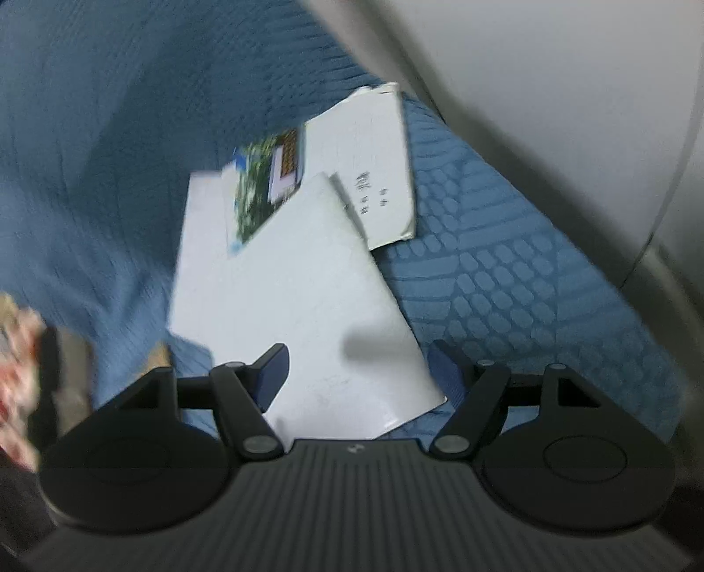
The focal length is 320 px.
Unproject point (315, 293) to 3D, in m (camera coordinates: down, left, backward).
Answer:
(0.013, 0.028, -0.222)

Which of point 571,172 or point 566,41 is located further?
point 571,172

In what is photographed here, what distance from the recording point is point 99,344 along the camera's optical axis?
1.698ft

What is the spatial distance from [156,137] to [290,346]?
0.26 metres

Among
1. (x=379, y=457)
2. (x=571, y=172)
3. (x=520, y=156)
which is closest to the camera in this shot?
(x=379, y=457)

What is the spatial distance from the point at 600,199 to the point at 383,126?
0.21 m

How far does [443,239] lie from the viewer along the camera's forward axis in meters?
0.19

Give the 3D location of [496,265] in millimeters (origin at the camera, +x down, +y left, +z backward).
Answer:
(-4, -73, -163)

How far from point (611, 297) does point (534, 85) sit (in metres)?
0.18

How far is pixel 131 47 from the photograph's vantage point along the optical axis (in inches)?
7.56

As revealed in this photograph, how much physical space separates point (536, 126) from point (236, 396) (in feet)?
1.04

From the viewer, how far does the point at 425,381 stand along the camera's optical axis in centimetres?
16.1

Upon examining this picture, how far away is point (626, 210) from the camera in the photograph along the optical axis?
20.7cm

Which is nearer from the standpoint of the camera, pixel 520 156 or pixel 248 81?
pixel 248 81

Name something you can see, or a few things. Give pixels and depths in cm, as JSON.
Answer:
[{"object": "booklet", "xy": [378, 177], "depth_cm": 22.7}, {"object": "pale grey curved wall", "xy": [572, 65], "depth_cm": 14.5}]

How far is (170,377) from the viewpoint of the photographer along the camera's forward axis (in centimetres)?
7.7

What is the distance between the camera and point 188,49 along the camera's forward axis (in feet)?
0.72

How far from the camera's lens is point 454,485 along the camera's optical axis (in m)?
0.04
